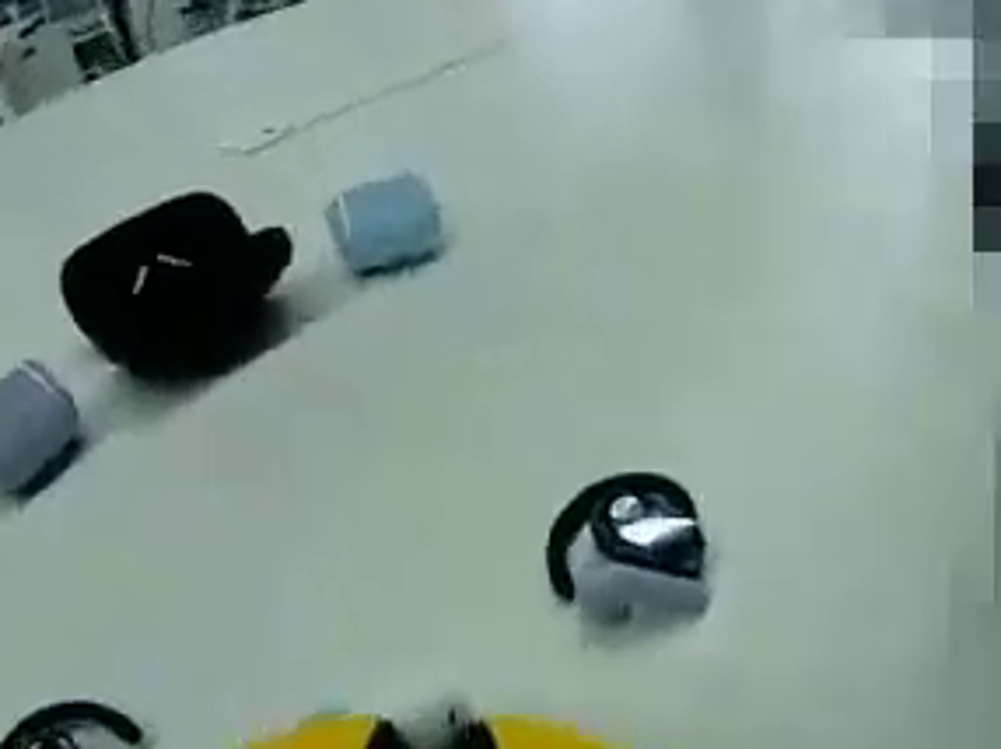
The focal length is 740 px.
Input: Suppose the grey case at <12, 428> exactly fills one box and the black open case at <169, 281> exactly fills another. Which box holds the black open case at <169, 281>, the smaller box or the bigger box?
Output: the bigger box
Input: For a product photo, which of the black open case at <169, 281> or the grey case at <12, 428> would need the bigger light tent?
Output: the black open case
